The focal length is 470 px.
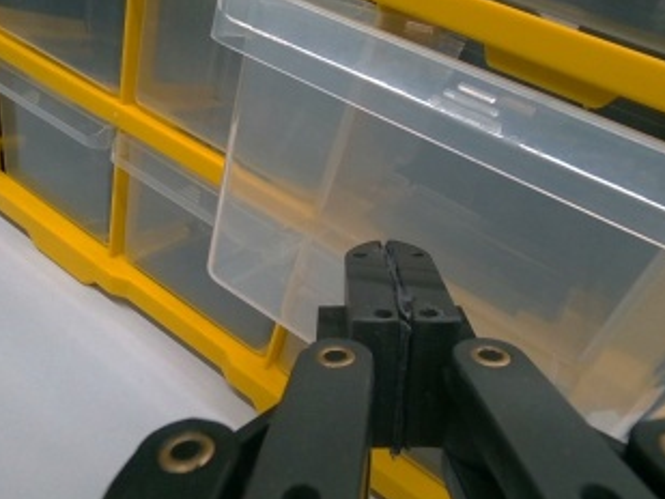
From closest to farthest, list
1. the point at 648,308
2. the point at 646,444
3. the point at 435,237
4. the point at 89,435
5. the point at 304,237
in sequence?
the point at 646,444 → the point at 648,308 → the point at 435,237 → the point at 304,237 → the point at 89,435

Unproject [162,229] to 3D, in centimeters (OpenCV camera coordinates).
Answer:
(-9.2, -1.1, 25.6)

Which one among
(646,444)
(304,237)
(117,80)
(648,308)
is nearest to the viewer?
(646,444)

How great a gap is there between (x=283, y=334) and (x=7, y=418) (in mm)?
127

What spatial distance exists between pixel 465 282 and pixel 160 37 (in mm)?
174

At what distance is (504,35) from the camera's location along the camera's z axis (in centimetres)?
14.1

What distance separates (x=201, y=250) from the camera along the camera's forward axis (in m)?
0.246

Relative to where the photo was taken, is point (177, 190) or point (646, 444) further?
point (177, 190)

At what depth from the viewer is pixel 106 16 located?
0.742 ft

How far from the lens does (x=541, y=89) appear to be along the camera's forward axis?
14.4 centimetres

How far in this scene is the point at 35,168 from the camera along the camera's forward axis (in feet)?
0.985

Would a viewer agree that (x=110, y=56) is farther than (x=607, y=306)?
Yes

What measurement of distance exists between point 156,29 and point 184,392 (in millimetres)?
180

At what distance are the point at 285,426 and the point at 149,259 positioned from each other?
23.6 centimetres

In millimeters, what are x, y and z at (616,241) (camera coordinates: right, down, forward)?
(74, -2, 119)

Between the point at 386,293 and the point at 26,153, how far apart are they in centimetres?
30.1

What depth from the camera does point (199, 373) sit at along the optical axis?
0.857 feet

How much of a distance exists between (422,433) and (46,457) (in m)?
0.190

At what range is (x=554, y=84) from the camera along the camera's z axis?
0.141m

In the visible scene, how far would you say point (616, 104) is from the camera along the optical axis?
13.7 cm

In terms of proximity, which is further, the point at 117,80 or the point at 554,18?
the point at 117,80

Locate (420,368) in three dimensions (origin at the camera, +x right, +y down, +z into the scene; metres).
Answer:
(0.016, 0.021, 0.082)

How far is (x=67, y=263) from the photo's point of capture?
291 millimetres
